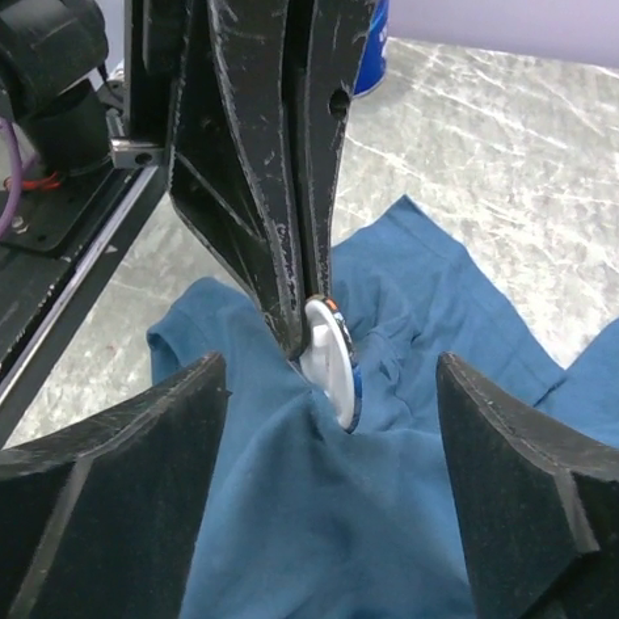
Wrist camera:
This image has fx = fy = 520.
Operator: Is the blue can at column 371, row 71 still farther away than 20 cm along the line the tool tip is pointing?
Robot: yes
Operator: Should the TCP slide left or right to align with the blue can at column 371, row 71?
Robot: right
Operator: how far is the cloth at column 328, row 521 off the gripper centerline, left or right?
Robot: 0.5 cm left
